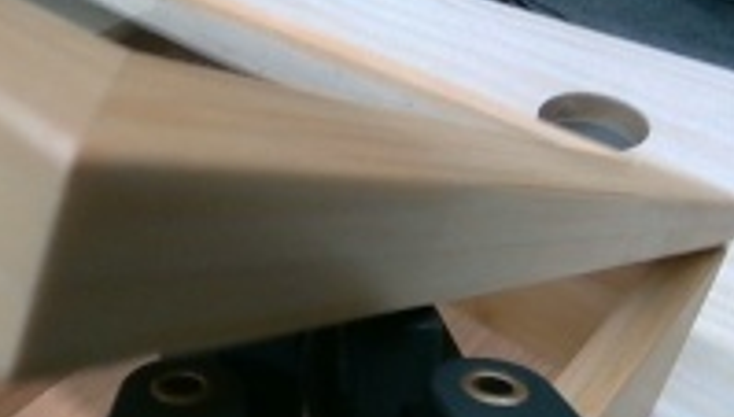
> Estimate depth: the spot at (x=580, y=127). Use a full sentence.
The z-distance from the camera to the spot at (x=580, y=127) is 41.2 cm.
> Judging from the image, how far is the spot at (x=429, y=337) from the spot at (x=134, y=404)? Use a full sentence.
The vector from the spot at (x=429, y=337) to the spot at (x=134, y=404) has a length of 3.0 cm.
> How far is the spot at (x=580, y=127) away from the spot at (x=278, y=5)? Use a full sentence.
As the crow flies, the spot at (x=580, y=127) to the spot at (x=278, y=5) is 20.1 cm.
> The spot at (x=134, y=404) or the spot at (x=647, y=378), which one's closer? Use a full sentence.
Weighing the spot at (x=647, y=378) against the spot at (x=134, y=404) for camera distance, the nearer is the spot at (x=134, y=404).
> Is the separation between the spot at (x=278, y=5) and the camera under 36 cm? Return a boolean.
False
